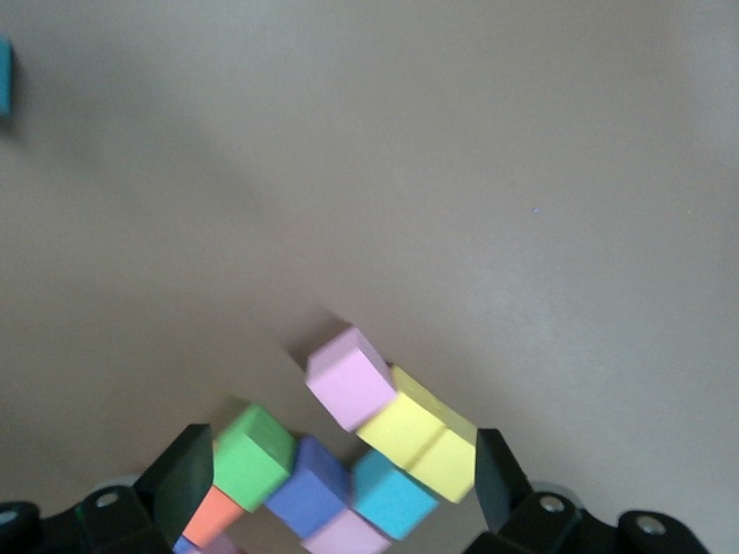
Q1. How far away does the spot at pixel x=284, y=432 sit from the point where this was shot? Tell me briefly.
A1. Roughly 47.5 cm from the viewpoint.

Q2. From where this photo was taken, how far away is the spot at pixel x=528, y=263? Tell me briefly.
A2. Close to 45.7 cm.

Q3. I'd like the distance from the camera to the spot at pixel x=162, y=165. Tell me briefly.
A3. 41.6 cm or so.

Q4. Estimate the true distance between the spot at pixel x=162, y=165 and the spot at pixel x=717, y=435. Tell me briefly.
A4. About 66.8 cm, straight-line.

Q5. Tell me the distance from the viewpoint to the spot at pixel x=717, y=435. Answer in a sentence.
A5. The spot at pixel x=717, y=435 sits about 51.3 cm away.

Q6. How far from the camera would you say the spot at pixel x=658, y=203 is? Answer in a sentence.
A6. It's 45.1 cm away.

